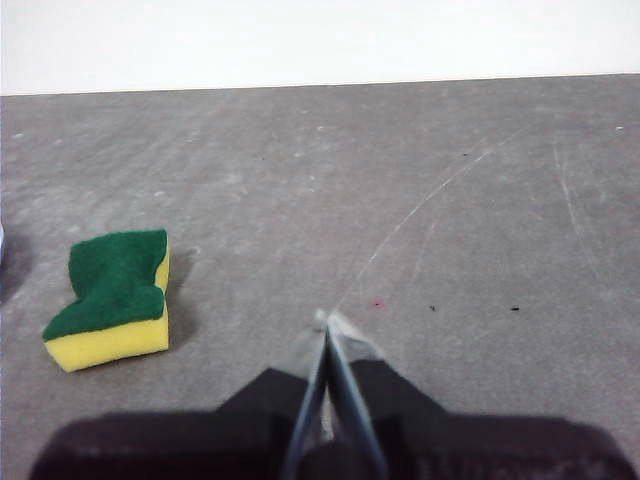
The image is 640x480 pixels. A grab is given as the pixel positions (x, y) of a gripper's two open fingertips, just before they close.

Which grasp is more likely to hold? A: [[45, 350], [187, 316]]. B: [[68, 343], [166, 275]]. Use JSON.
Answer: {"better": "A", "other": "too_narrow"}

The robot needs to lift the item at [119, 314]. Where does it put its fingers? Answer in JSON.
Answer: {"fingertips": [[63, 303], [180, 283]]}

